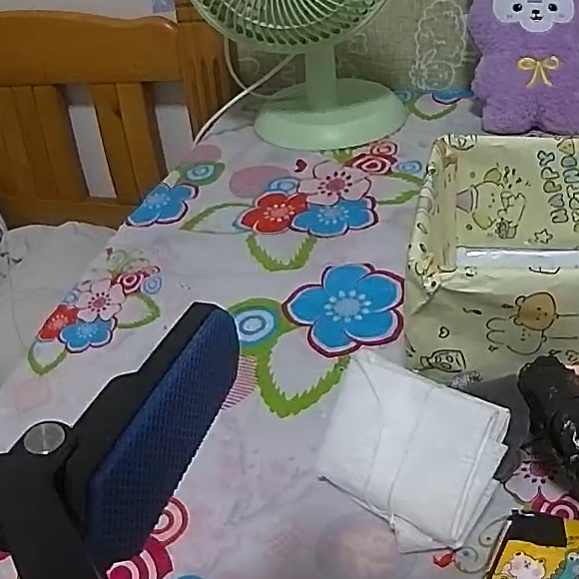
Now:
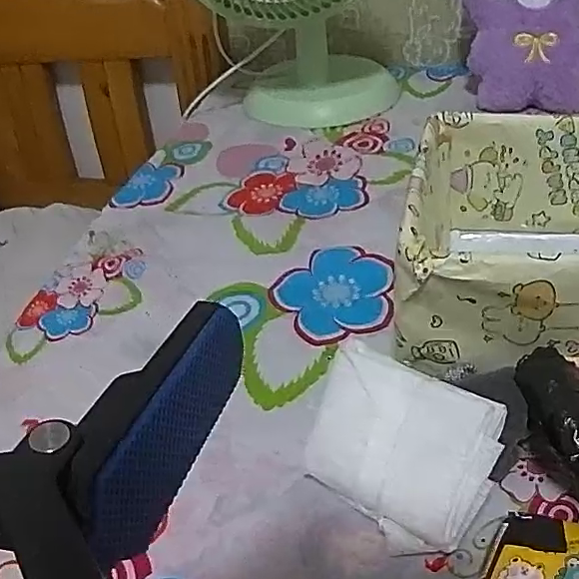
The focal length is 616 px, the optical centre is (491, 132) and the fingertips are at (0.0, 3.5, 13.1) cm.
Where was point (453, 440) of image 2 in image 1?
[459, 444]
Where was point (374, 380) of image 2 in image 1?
[385, 388]
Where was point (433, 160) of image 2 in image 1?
[440, 181]
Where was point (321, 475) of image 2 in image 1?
[335, 478]
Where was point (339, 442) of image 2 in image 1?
[351, 447]
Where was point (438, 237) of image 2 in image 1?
[445, 253]
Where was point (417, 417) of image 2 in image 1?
[426, 422]
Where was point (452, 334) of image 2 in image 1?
[459, 345]
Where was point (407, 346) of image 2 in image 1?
[416, 356]
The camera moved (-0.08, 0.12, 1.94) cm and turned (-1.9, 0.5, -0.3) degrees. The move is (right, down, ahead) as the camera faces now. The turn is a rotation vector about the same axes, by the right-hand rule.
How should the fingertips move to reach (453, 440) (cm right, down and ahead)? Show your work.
Same point in image 1: (459, 444)
Lens distortion: large, but it mostly cancels out here
Corrected for the turn = (459, 444) rotated by (1.9, -0.5, 0.3) degrees = (453, 419)
Disparity in y = 419 - 440 = -21 px
Pixels from centre = 419 - 132 = 287 px
Depth = (focal length * move down - pixels from centre * move ahead) / disparity = (616 * 0.12 - 287 * 1.94) / (-21) = (73.92 - 556.78) / (-21) = -482.86 / (-21) = 23.0 cm
Right of the camera: about -1.6 cm
Down from the camera: about 12.7 cm
Offset = (right, down, depth) - fingertips = (-1.6, 12.7, 23.0) - (0.0, 3.5, 13.1) = (-1.6, 9.2, 9.9) cm
Between the fingers? no
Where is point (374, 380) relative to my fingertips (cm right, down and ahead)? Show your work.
Same point in image 1: (385, 388)
Lens distortion: too large to triangulate
Depth by eye: about 25.0 cm
Right of the camera: about -5.1 cm
Down from the camera: about 10.8 cm
Offset = (right, down, depth) - fingertips = (-5.1, 10.8, 25.0) - (0.0, 3.5, 13.1) = (-5.1, 7.3, 11.9) cm
Between the fingers? no
